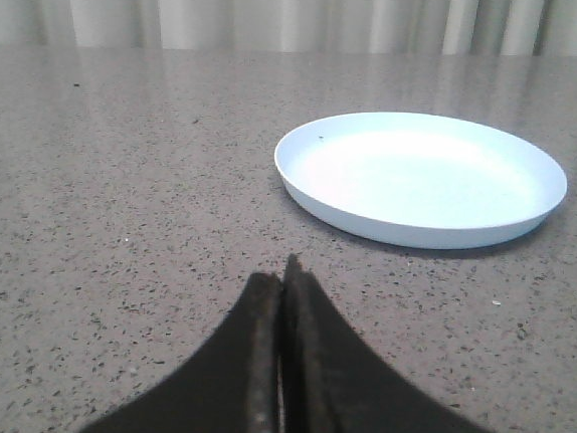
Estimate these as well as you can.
Operator: Depth to the spot at column 335, row 191, please. (Unit: meters) Leave out the unit.
Robot: 0.327
Operator: How far is the spot at column 117, row 4 to the spot at column 372, row 189? (Unit: meters) Leave out the unit.
Robot: 0.566
Operator: Which of the spot at column 304, row 427 and the spot at column 131, row 255 is at the front, depth-wise?
Robot: spot at column 304, row 427
Operator: Could you check which is nearer to the camera, the spot at column 296, row 193 or the spot at column 117, row 4?
Robot: spot at column 296, row 193
Operator: How much distance separates the camera from the spot at column 300, row 176? (Unit: meters) Leave out the unit.
Robot: 0.342
Operator: depth from camera for the spot at column 372, row 189
(Unit: meters) Leave out the unit.
Robot: 0.331
Operator: How far off is the spot at column 335, row 191 from the spot at column 300, row 176? (Unit: meters) Leave out the unit.
Robot: 0.030
